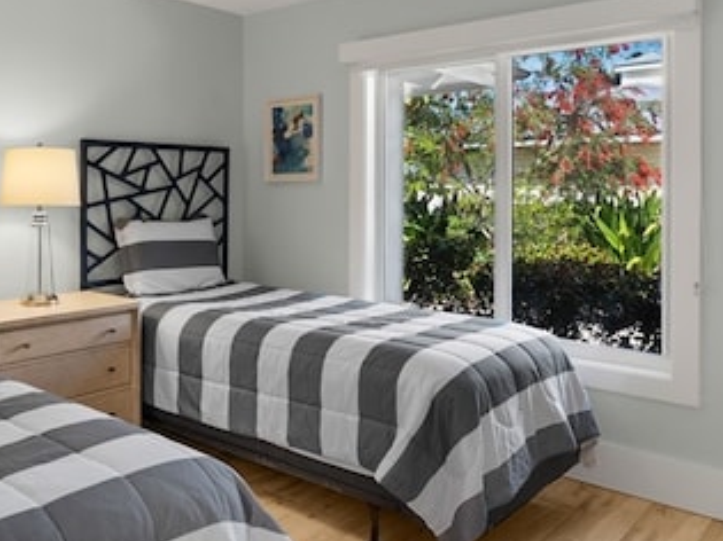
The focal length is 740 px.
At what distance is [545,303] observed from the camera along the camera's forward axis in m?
3.73

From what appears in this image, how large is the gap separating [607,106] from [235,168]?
6.90 feet

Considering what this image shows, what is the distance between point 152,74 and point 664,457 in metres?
3.00

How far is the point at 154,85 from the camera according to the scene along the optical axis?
3907 millimetres

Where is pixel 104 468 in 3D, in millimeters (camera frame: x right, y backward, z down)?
(-525, -1478, 405)

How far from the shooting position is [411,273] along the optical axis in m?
4.18

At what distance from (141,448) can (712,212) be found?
8.24 feet

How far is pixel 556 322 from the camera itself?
3.70 m

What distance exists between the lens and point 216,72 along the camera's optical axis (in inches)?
169

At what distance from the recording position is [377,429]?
264cm

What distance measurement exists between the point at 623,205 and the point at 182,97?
2316mm

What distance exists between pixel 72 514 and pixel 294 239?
122 inches

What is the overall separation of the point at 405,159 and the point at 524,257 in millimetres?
852

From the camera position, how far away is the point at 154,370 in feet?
10.6

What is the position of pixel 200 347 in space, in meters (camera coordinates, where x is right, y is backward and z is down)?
(-0.68, -3.09, 0.32)

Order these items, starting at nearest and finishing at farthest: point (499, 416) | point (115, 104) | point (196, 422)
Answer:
point (499, 416), point (196, 422), point (115, 104)

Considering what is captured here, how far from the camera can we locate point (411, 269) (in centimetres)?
418

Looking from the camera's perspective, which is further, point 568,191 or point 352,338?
point 568,191

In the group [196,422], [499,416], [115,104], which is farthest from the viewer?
[115,104]

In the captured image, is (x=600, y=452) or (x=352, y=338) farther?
(x=600, y=452)

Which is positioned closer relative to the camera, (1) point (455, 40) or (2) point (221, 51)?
(1) point (455, 40)

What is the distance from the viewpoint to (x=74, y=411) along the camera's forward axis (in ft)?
5.82

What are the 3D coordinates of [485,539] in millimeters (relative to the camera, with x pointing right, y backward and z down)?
(411, -2879, 948)
